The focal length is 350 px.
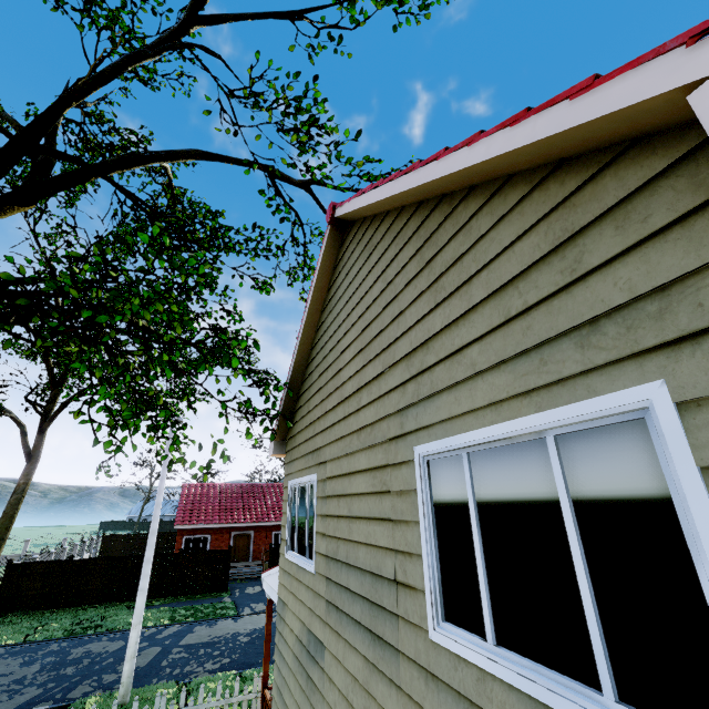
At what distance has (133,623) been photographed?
1054 cm

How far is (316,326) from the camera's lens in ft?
22.6

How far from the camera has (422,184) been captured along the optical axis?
10.3 feet

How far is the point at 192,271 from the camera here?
16.1 feet

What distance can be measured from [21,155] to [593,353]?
11.3 m

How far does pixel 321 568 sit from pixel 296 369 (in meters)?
3.64

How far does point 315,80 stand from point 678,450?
29.1 ft

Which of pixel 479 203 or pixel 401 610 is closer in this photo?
pixel 479 203

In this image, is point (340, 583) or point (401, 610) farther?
point (340, 583)

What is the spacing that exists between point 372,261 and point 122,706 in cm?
1380

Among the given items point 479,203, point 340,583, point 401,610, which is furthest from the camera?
point 340,583

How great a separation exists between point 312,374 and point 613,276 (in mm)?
5457

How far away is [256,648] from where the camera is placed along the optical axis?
14.1 meters

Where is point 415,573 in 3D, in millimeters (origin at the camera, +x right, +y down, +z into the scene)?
(507, 1803, 2922)

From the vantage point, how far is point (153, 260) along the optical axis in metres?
4.68

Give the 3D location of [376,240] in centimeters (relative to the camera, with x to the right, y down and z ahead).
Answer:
(28, -149, 466)

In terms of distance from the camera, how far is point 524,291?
2254 mm

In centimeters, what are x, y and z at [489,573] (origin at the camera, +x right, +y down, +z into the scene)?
(87, 141, 229)

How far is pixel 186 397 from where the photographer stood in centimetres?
740

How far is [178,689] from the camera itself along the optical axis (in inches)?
439

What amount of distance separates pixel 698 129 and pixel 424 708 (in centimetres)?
382

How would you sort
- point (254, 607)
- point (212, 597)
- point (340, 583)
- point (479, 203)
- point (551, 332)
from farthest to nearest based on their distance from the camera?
1. point (212, 597)
2. point (254, 607)
3. point (340, 583)
4. point (479, 203)
5. point (551, 332)
